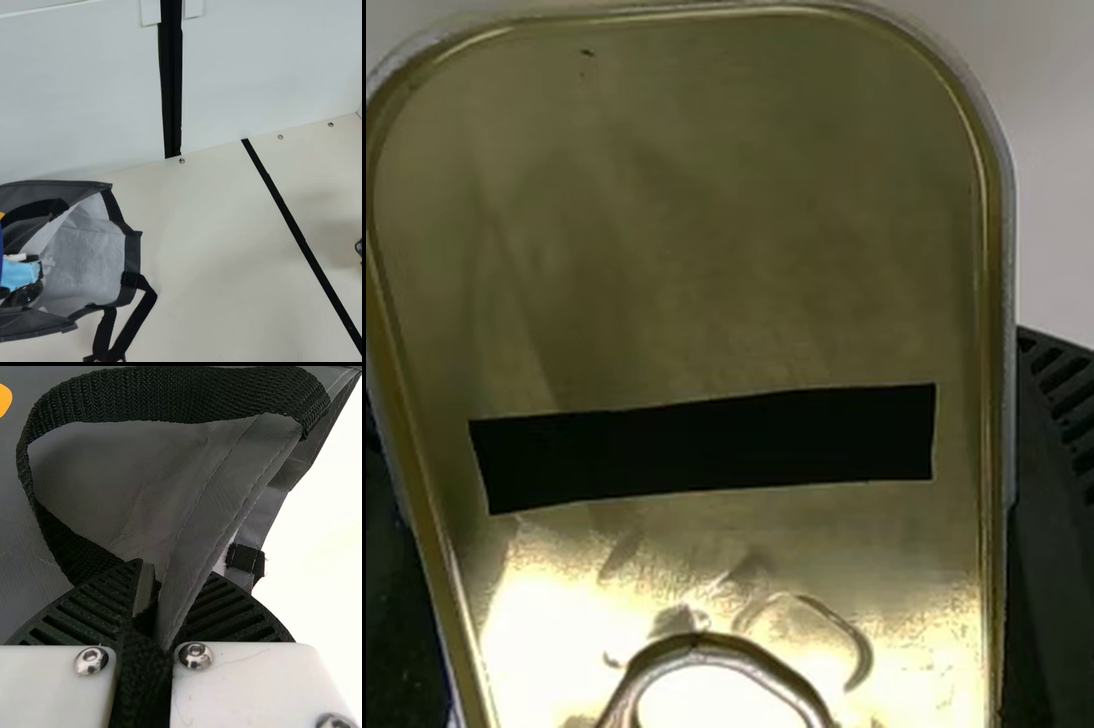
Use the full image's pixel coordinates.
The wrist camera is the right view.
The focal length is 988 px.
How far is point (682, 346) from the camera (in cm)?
8.7
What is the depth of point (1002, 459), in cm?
9.1
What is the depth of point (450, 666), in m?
0.091
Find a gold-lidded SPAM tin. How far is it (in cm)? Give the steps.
Pixel: (712, 263)
Opposite edges: (384, 442), (1012, 442)
Apparent span = 1012 − 384 = 628 px
Physical span ≈ 5.6 cm
Distance = focal length × physical span / apparent span = 988 × 5.6 / 628 = 8.8 cm
